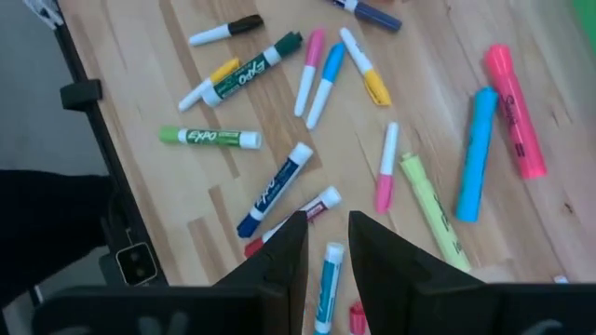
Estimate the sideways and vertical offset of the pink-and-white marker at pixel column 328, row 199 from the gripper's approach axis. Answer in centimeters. Right: 1.8 cm, then down: 7.7 cm.
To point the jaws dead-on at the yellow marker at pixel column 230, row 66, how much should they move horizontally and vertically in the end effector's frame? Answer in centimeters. Left: 8.4 cm, then up: 4.5 cm.
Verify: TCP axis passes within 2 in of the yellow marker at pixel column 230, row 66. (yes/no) No.
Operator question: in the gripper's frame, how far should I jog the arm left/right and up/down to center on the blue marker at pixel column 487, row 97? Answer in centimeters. Right: 15.3 cm, then up: 2.3 cm.
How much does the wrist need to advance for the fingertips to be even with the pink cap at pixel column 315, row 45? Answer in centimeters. 22.8 cm.
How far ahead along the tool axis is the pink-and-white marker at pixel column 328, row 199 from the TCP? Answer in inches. 6.8 in.
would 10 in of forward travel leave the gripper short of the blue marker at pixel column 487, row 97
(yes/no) No.
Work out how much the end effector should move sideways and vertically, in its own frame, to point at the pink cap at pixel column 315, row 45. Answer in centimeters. Right: 0.5 cm, then up: 6.6 cm.
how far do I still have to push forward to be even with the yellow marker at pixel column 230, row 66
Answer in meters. 0.240 m.
